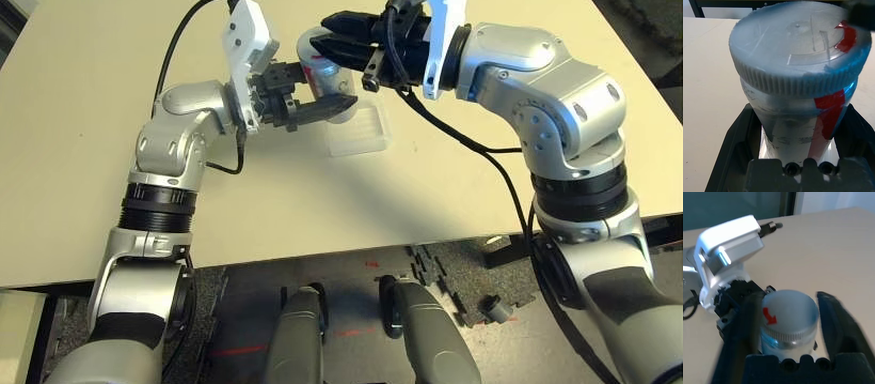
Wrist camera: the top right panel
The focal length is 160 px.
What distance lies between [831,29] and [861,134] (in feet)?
0.17

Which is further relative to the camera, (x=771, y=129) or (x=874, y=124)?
(x=874, y=124)

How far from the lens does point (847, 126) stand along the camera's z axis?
83 millimetres

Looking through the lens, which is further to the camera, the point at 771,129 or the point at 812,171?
the point at 771,129

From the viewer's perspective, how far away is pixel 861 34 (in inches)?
2.38

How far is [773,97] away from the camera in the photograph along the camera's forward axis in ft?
0.20

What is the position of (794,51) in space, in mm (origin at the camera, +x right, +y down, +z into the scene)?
(6, -16, 58)

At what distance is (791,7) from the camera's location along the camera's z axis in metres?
0.07

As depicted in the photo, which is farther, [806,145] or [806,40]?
[806,145]

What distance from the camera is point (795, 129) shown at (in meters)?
0.08

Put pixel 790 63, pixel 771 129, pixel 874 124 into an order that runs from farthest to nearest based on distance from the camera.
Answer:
1. pixel 874 124
2. pixel 771 129
3. pixel 790 63

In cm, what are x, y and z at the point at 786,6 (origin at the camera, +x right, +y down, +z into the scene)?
(0.4, -4.3, 7.7)

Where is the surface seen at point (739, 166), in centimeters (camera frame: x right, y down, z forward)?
(-2.0, 3.6, 8.0)

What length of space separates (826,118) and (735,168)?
0.05 m

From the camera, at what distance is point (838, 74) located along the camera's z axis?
0.05 m

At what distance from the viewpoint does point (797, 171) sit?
5.9cm

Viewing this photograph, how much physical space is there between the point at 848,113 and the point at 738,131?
6.3cm

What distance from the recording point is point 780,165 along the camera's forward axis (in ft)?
0.20

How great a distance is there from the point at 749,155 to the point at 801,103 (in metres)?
0.04

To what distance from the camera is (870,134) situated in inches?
3.06

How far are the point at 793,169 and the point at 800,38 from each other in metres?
0.05

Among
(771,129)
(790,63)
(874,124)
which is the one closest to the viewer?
(790,63)

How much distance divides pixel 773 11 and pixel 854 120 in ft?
0.23
